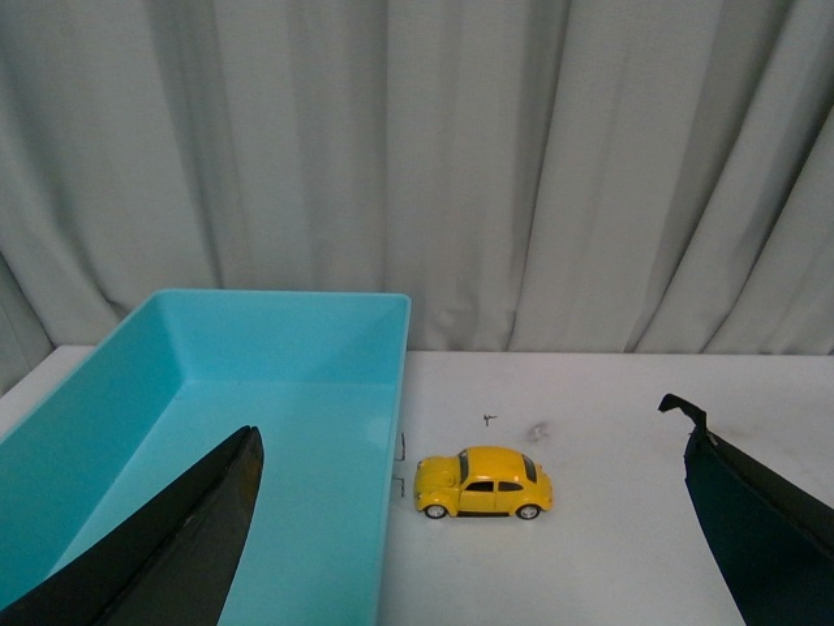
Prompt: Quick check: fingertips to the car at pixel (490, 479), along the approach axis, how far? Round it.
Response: 19 cm

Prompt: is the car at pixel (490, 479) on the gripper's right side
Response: yes

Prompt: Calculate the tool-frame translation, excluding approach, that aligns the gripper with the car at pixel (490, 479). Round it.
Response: right: 4 cm, down: 22 cm

